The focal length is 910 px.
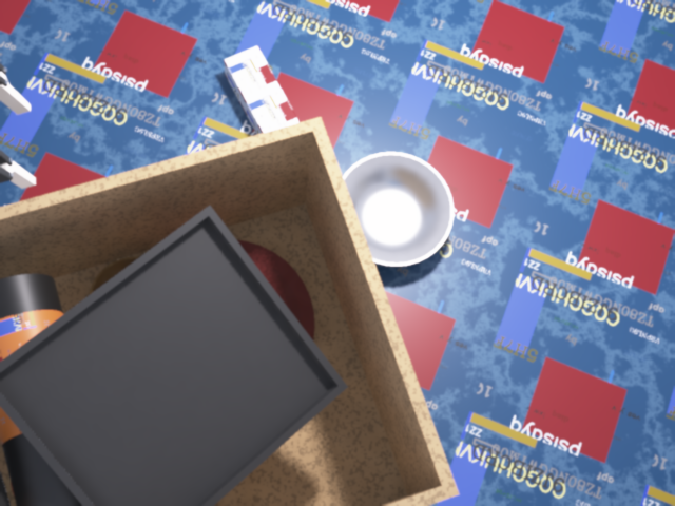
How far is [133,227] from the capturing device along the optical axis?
1.025 m

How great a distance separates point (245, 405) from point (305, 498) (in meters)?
0.185

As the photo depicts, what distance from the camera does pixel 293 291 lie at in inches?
43.27

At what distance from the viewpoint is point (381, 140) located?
1.183 meters

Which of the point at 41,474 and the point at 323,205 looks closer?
the point at 41,474

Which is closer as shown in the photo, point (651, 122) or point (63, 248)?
point (63, 248)

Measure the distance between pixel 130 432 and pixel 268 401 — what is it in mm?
140

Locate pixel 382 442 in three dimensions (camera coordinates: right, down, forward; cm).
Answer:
(5.2, 22.1, 106.6)

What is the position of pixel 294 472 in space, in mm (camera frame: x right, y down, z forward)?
(-49, 253, 1049)

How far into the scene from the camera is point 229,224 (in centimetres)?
112.3

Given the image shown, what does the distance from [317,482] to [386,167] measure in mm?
394

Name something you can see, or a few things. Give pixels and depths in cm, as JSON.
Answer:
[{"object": "bowl", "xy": [400, 207], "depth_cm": 115.3}]

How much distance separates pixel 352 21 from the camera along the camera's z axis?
48.50 inches

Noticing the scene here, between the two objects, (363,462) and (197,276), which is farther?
(363,462)

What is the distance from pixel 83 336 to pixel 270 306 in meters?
0.187

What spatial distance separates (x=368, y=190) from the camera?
1153 mm

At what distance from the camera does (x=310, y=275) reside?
1119 mm

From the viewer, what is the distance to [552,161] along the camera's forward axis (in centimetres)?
119.2
